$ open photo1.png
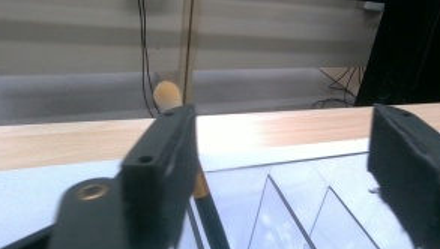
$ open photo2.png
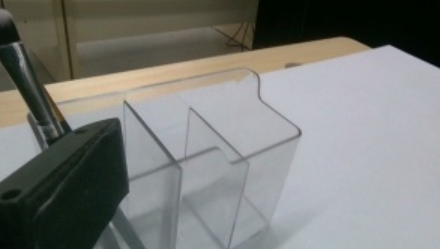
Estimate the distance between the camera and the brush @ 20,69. 0.13 m
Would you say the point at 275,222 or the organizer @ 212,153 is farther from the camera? the point at 275,222
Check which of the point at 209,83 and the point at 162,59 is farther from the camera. the point at 162,59
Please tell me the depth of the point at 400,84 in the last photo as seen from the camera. 0.48 m
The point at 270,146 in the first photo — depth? 0.38 m
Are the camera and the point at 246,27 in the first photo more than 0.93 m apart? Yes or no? yes
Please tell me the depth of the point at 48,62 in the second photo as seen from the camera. 1.40 m
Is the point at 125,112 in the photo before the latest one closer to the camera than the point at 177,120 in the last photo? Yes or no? no
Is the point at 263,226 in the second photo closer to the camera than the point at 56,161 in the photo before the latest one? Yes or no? yes
